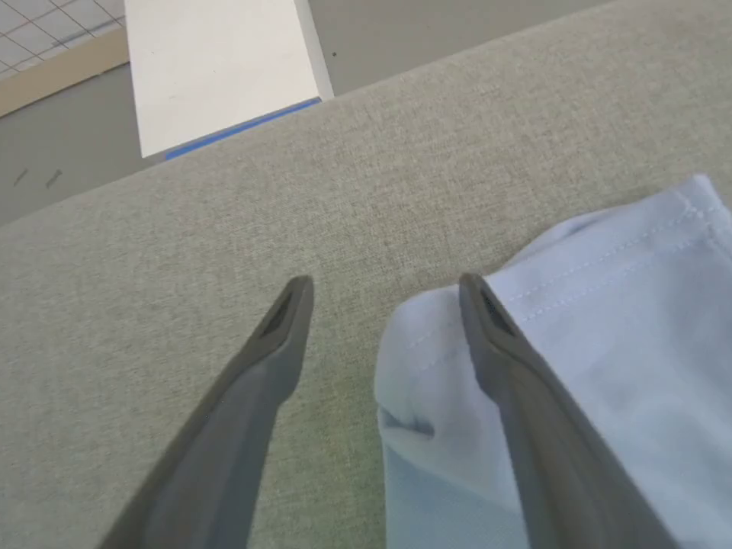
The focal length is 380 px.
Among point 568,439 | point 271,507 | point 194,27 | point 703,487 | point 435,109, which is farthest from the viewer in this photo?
point 194,27

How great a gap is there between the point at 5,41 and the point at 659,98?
2.622 feet

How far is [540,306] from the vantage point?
11.4 centimetres

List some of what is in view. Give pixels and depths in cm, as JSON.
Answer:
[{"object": "white panel", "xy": [220, 69], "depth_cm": 42.4}]

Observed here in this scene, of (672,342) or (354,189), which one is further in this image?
(354,189)

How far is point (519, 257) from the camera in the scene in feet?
0.402

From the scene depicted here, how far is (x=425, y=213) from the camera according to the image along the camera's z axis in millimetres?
136

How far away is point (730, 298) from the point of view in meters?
0.102

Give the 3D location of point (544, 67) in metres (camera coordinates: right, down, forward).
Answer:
(0.072, -0.083, 0.143)

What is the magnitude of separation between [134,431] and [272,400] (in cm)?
9.3

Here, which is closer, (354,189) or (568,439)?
(568,439)

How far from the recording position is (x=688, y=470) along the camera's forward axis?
0.322 feet

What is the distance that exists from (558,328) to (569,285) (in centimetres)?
1.4

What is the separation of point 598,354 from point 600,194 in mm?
55

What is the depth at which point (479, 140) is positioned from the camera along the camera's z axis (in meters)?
0.139

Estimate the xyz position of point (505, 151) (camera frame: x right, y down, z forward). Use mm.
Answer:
(52, -46, 136)

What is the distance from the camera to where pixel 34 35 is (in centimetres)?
51.8

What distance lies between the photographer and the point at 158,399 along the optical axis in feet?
0.455
